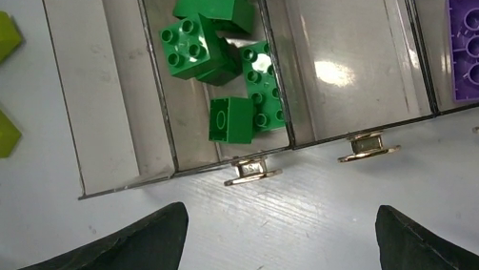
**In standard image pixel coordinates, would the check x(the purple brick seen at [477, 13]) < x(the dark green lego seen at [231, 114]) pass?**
No.

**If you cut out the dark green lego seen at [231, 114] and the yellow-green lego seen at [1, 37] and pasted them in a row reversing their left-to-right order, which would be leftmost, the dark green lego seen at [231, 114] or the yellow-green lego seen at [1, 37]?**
The dark green lego.

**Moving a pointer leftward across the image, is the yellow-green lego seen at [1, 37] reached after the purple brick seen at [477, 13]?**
Yes.

